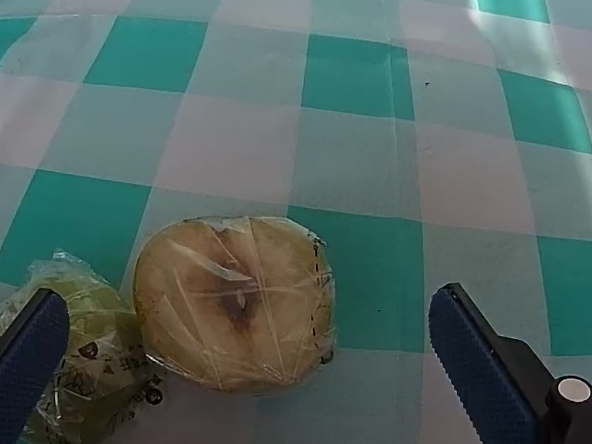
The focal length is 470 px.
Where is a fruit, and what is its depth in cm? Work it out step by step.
Pixel: (233, 300)
Edges: (135, 304), (332, 304)
Apparent size = 332 - 135 = 197 px
Actual size ~ 5.8 cm
Distance = focal length * actual size / apparent size = 470 * 5.8 / 197 = 13.8 cm
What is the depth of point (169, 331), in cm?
12.6
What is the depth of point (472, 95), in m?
0.232
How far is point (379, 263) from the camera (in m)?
0.174
